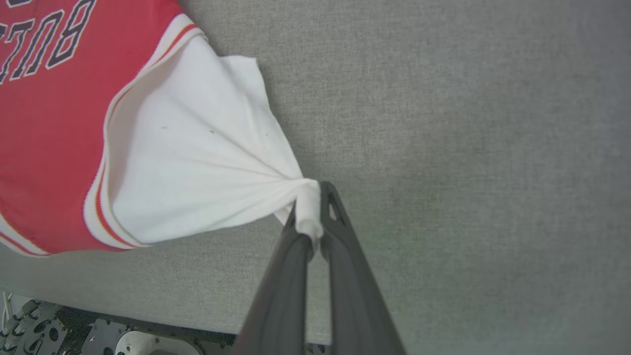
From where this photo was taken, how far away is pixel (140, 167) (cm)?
About 15.2 centimeters.
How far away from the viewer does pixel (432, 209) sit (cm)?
About 14.3 centimeters.
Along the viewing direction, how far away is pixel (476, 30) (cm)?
About 14.0 centimeters.
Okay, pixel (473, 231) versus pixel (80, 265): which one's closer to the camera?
Pixel (473, 231).
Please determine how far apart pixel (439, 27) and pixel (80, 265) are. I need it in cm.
About 31.5 centimeters.
